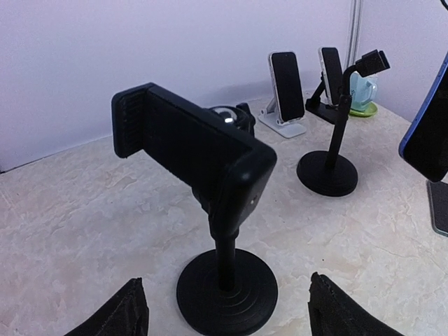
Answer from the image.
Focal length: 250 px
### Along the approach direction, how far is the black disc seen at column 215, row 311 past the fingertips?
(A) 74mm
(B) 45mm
A

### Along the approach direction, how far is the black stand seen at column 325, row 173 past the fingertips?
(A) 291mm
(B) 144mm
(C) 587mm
A

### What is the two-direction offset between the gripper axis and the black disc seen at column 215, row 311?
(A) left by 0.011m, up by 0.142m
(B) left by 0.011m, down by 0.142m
B

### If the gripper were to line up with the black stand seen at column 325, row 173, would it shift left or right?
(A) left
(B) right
B

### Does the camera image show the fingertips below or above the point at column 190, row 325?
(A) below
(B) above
B

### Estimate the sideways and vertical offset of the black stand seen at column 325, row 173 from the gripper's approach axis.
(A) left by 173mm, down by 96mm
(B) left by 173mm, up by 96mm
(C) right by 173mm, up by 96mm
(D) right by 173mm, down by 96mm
D

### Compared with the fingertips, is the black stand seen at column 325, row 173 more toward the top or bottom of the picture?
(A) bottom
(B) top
B

